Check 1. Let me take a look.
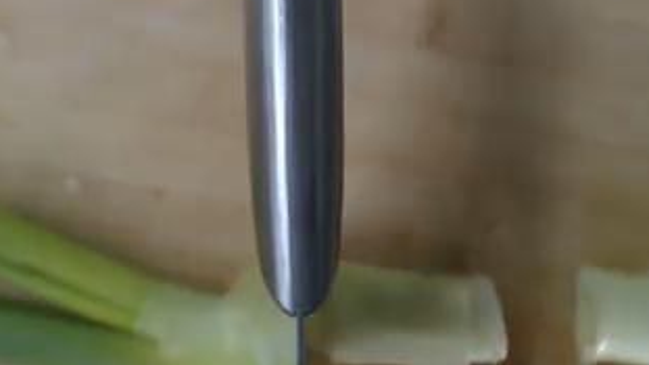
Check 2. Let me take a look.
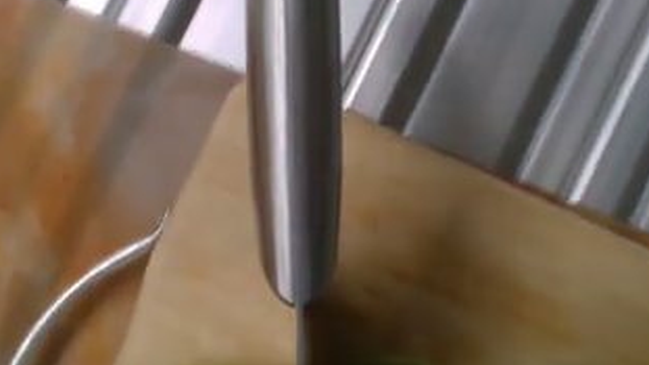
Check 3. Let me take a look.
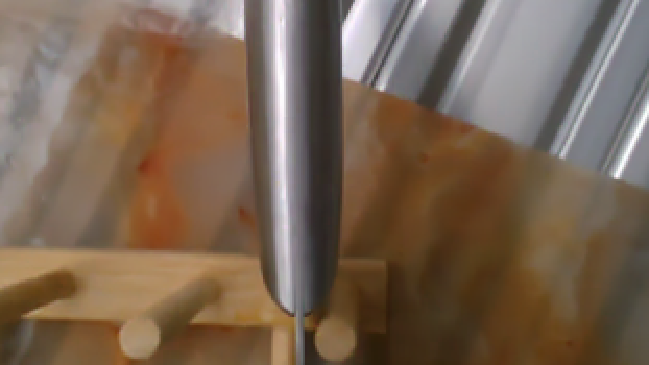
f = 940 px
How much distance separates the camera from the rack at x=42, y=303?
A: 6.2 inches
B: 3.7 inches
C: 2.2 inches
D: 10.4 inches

D

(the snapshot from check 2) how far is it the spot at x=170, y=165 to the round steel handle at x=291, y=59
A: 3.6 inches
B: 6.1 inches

B

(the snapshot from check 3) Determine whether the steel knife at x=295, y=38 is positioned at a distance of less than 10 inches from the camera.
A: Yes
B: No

A

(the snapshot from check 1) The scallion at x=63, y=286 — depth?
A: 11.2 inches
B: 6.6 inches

A

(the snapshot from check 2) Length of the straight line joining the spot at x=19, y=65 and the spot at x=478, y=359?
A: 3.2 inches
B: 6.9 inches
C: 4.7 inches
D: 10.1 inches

B

